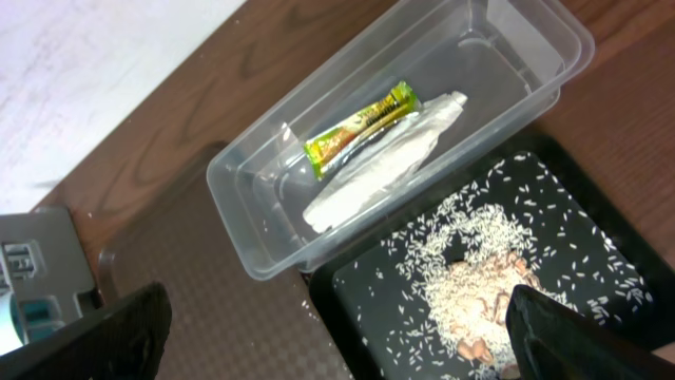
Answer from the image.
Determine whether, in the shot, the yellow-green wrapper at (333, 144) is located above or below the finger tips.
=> above
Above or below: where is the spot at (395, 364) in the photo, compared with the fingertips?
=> below
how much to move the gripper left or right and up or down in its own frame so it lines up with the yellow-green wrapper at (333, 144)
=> 3 millimeters to the left, 40 millimeters down
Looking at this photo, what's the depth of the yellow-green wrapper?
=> about 374 millimeters
